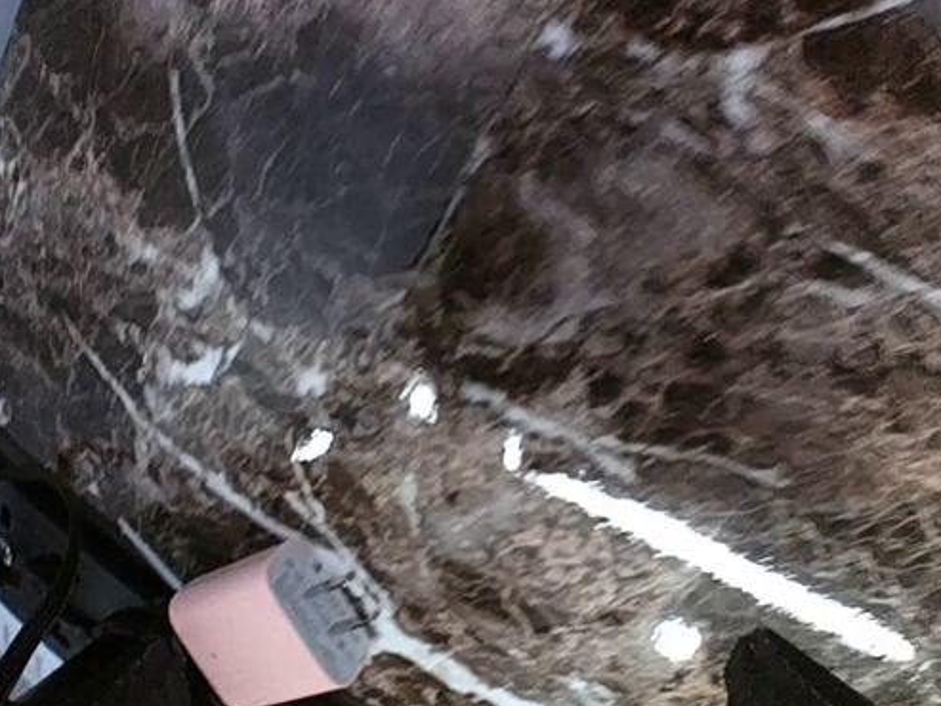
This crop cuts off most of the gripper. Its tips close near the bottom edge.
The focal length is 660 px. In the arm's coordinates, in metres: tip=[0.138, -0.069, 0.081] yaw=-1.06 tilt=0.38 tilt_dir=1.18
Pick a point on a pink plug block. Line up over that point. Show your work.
Pink plug block: pixel (271, 628)
Where the gripper would land: (529, 515)
Gap right in the image ≈ -0.062 m
Gap up in the image ≈ -0.028 m
Image right, in the arm's axes = (cos(yaw), sin(yaw)) = (cos(-1.06), sin(-1.06)) = (0.489, -0.872)
Image up, in the arm's axes = (-sin(yaw), cos(yaw)) = (0.872, 0.489)
Move = gap right × image right + gap up × image up = -0.062 × (0.489, -0.872) + (-0.028) × (0.872, 0.489) = (-0.055, 0.040) m
New position = tip + move = (0.138, -0.069) + (-0.055, 0.040) = (0.083, -0.029) m
Length of the move = √((-0.055)² + 0.040²) = 0.068 m
Lined up to begin with (within 0.02 m)? 0.068 ≥ 0.02, so no
